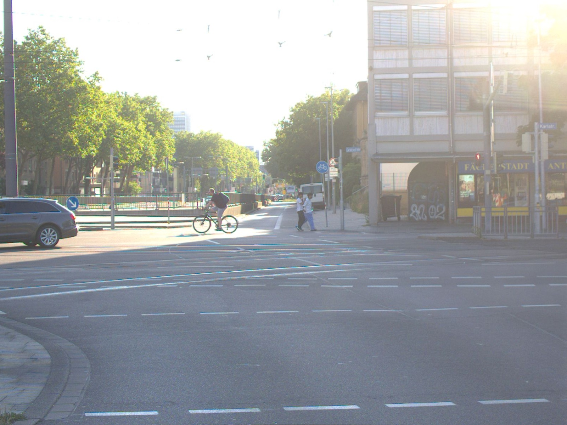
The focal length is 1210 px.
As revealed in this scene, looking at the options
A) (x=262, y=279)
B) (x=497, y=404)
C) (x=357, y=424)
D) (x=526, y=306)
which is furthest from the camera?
(x=262, y=279)

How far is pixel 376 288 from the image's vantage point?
61.8 feet

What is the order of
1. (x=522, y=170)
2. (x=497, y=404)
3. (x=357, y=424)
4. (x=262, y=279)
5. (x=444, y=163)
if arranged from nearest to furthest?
(x=357, y=424)
(x=497, y=404)
(x=262, y=279)
(x=522, y=170)
(x=444, y=163)

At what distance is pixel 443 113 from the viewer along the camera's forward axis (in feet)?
181

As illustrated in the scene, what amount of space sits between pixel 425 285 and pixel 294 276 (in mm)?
2866

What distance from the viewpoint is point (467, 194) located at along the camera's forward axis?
180ft

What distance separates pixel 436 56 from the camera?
55.1 m

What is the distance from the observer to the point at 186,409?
846cm

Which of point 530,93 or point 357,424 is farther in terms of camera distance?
point 530,93

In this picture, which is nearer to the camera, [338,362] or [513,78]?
[338,362]

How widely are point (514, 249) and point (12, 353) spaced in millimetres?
19850

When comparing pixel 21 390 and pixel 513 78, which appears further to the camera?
pixel 513 78

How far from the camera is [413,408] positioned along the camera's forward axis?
8.59 meters

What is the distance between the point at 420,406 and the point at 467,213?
154 feet

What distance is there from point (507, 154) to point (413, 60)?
25.2ft

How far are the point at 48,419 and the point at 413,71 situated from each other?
4834 cm

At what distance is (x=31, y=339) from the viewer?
12.5 meters

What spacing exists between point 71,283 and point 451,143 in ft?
121

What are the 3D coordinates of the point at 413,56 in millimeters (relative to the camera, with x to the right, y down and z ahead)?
(5913, -7069, 55146)

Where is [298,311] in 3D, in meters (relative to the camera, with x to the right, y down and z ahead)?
(0.18, 1.24, 15.22)

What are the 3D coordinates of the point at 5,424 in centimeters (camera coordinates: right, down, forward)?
(-174, 132, 763)

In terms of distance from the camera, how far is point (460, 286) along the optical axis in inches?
750

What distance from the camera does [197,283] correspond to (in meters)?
20.2
